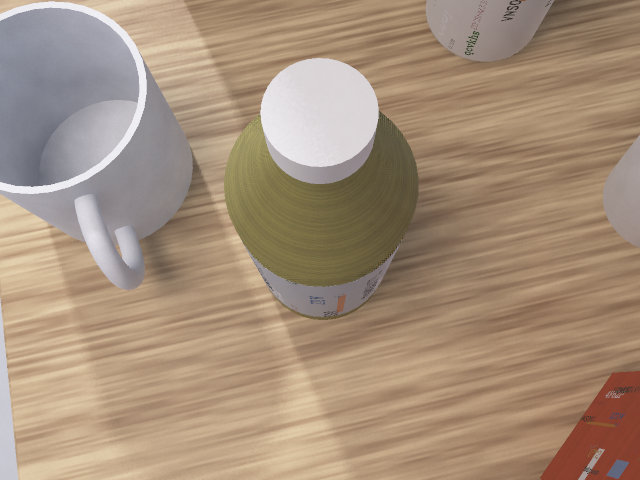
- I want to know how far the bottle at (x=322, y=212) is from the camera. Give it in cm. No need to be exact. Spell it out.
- eighteen centimetres
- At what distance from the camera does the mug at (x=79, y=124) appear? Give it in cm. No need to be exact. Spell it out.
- thirty-four centimetres
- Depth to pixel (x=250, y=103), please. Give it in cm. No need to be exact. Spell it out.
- thirty-five centimetres
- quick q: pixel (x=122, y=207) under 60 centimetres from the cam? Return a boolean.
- true
